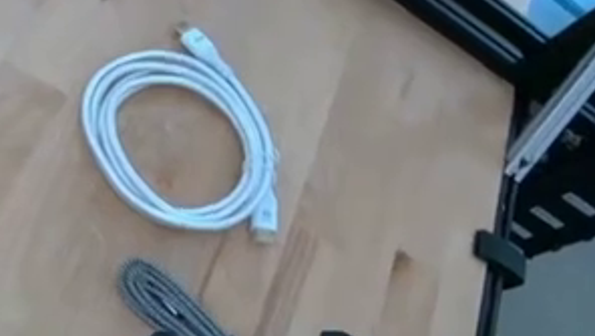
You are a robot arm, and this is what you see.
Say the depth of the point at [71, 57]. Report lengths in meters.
It's roughly 0.452 m from the lens.
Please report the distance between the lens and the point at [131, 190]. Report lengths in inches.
16.5 in, roughly.
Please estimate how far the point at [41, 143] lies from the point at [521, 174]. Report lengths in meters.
Best guess: 0.454 m.
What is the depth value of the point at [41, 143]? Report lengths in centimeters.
Estimated at 41.3 cm.
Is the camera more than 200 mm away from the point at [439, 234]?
Yes.
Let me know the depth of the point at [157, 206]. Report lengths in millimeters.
422 mm from the camera.
